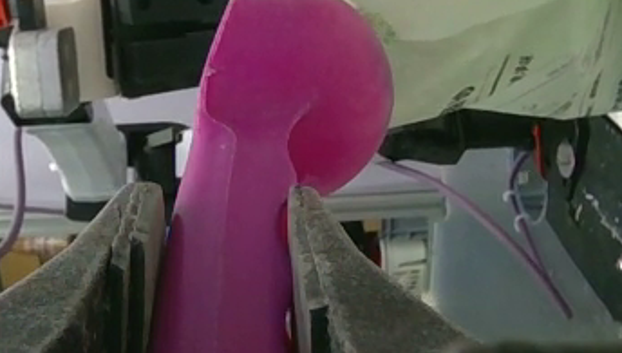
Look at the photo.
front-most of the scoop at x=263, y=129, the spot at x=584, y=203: scoop at x=263, y=129
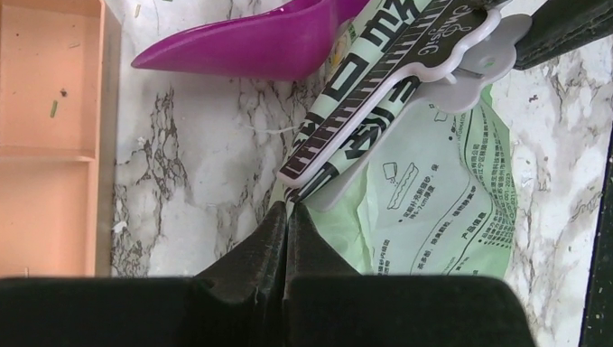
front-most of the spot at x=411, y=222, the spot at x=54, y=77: spot at x=411, y=222
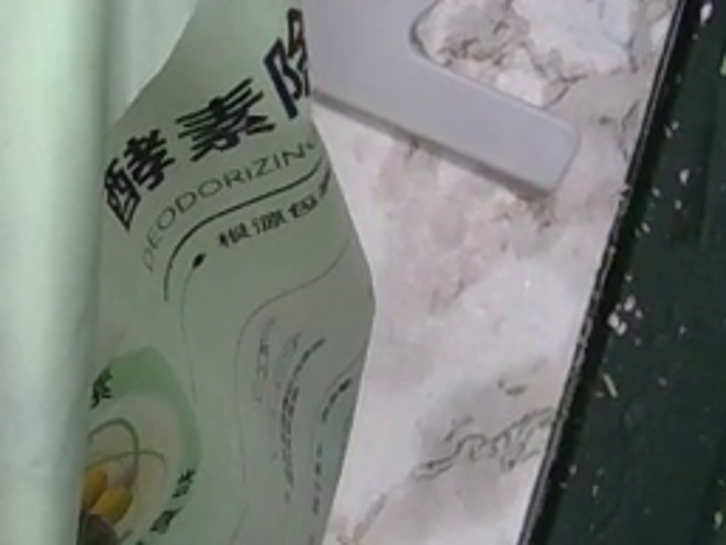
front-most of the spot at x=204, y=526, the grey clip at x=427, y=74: spot at x=204, y=526
